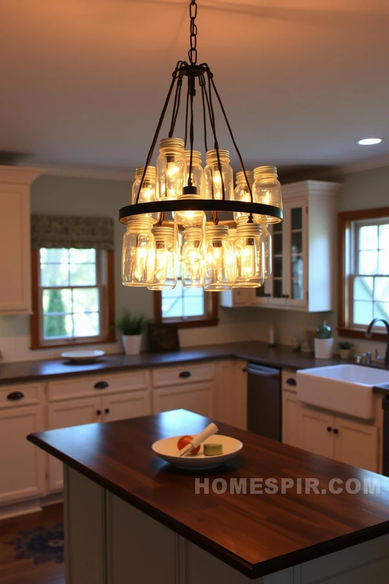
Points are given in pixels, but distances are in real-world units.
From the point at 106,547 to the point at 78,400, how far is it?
1920 mm

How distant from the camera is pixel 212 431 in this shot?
2.37m

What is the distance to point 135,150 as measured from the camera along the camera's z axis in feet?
13.2

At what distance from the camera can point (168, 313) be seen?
536cm

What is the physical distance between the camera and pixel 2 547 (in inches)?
139

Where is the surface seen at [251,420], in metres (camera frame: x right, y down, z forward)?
(0.48, 1.08, 4.82)

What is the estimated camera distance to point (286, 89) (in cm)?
275

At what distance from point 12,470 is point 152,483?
87.3 inches

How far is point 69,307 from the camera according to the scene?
4844 mm

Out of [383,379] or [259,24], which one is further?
[383,379]

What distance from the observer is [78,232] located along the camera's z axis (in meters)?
4.75

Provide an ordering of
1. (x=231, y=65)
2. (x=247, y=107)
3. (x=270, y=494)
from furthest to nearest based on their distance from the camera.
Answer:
(x=247, y=107) → (x=231, y=65) → (x=270, y=494)

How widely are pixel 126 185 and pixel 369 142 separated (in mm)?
2168

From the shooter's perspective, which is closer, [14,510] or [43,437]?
[43,437]

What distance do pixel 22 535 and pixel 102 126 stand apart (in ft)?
8.64

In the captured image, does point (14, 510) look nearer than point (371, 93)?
No

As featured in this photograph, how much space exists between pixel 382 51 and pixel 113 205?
307 cm

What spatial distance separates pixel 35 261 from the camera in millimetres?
4617

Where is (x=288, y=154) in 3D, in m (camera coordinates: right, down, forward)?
(0.70, -1.02, 4.26)

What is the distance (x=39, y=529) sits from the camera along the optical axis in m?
3.79

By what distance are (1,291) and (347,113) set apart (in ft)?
8.64

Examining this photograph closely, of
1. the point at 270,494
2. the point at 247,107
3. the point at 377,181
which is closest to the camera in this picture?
the point at 270,494

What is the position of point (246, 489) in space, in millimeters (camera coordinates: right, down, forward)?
(184, 706, 2043)
